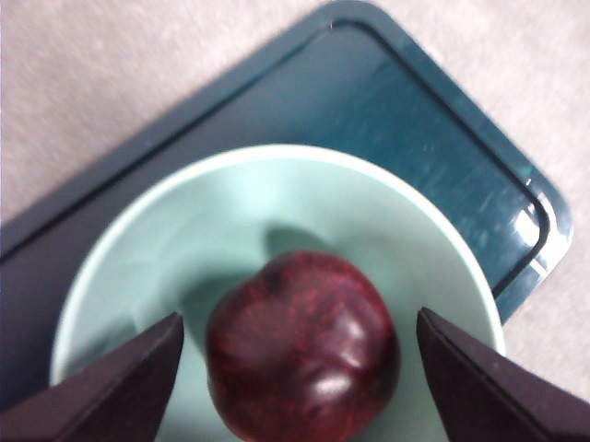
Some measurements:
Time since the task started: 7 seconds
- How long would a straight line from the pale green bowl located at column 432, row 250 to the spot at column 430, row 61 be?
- About 0.117 m.
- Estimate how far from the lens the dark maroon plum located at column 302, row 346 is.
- 0.112 m or so.
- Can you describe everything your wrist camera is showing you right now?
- I see a round, dark maroon object, like a plum, in a pale green bowl. The bowl is over a dark tray with rounded corners, which rests on a mottled, light greyish-brown surface. The two dark tips of my gripper are on either side of the round object.
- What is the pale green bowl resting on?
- A dark tray
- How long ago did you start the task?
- I started the task 7 seconds ago.
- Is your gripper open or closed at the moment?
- It is open
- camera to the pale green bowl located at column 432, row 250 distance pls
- It's roughly 0.131 m from the lens.
